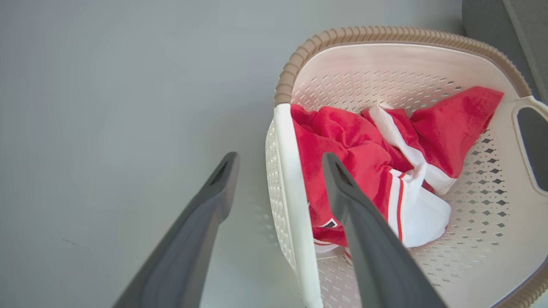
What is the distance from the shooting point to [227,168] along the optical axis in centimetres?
9.3

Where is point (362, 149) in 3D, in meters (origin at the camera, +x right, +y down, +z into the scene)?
(0.071, 0.002, 0.166)

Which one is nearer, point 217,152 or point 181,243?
point 181,243

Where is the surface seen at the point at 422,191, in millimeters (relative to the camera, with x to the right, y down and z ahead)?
(158, 46, 217)

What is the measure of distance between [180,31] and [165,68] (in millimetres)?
50

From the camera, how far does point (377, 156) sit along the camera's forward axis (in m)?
0.175

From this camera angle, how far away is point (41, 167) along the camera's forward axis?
0.181m

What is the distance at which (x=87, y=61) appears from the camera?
207mm

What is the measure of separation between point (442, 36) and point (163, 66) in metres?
0.270

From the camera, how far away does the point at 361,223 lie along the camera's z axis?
2.66 inches

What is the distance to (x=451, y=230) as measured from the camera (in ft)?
0.734

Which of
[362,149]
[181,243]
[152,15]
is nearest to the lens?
[181,243]

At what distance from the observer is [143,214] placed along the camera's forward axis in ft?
0.637

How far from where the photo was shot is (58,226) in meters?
0.176

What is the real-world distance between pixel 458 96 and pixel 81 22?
412 mm

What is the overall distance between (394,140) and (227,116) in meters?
0.182

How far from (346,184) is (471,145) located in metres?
0.228

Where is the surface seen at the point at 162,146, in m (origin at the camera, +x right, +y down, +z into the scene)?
(-0.113, 0.000, 0.209)

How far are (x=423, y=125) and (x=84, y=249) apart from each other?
1.173ft

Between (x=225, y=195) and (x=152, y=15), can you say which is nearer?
(x=225, y=195)

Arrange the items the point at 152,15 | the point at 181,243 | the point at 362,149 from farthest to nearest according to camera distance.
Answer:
the point at 152,15 > the point at 362,149 > the point at 181,243

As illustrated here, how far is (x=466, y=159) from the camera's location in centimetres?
23.1

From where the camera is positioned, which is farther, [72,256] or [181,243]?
[72,256]
